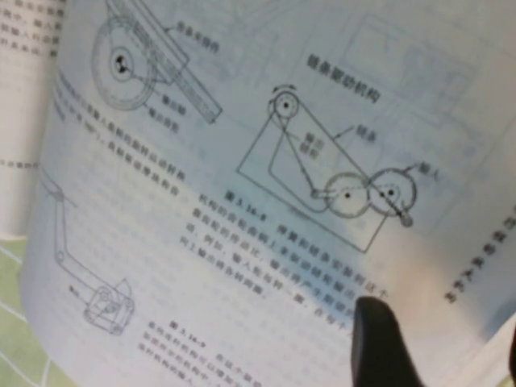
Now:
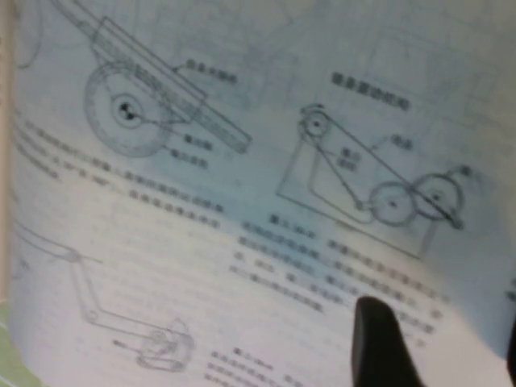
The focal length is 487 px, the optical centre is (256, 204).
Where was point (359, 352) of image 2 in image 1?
on the gripper
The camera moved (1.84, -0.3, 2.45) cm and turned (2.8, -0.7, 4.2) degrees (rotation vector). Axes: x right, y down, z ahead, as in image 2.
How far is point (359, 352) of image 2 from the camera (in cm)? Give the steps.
In image 1: it moves with the camera, so can't triangulate
Depth by eye ≈ 9.3 cm
